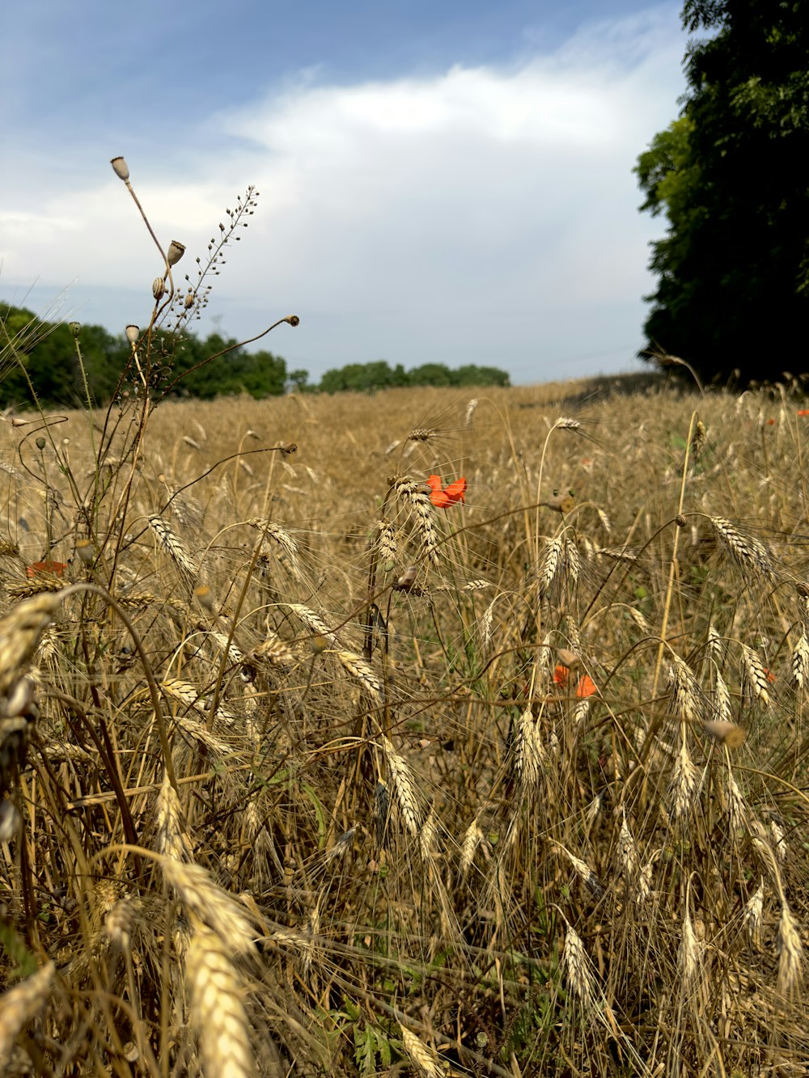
The camera sees the dried seed head located at (684, 780) at a depth of 70.3 centimetres.
Pixel (101, 844) is at a depth of 72.5 centimetres.
The distance of pixel (542, 868) from the dried seed head located at (684, 780) is about 23.8 centimetres.
Pixel (350, 894) lies at a distance from pixel (101, 844) of about 24.2 centimetres.
In camera coordinates, pixel (638, 809) has a depth of 88.5 centimetres.
The z-distance from the camera to pixel (542, 868) is 87.4 centimetres.
